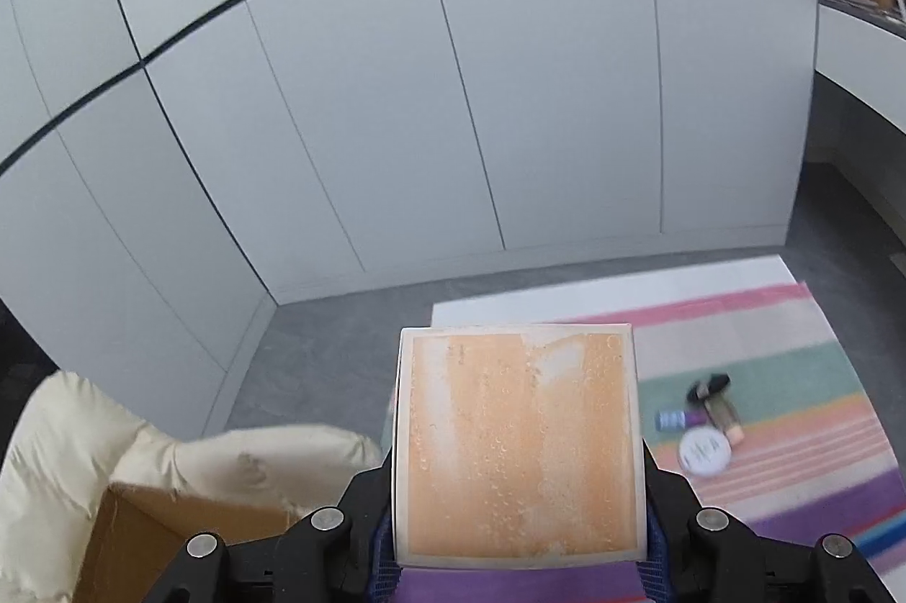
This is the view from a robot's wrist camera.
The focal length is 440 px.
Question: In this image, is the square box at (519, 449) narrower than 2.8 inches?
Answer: yes

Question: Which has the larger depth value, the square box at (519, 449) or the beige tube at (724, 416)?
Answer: the beige tube

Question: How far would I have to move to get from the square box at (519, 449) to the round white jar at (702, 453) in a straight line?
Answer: 15.9 inches

